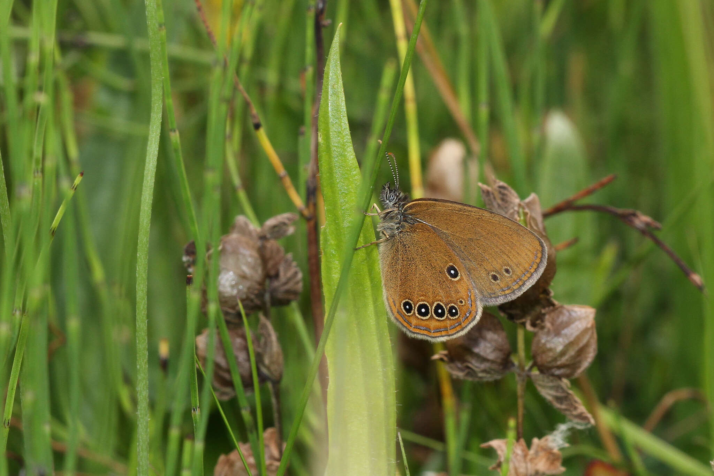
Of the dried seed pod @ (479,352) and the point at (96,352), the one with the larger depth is the point at (96,352).
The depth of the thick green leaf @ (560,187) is 14.9 centimeters.
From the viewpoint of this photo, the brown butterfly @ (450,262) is 11.6 centimeters away.
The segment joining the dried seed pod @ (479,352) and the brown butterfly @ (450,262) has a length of 1.6 centimeters.
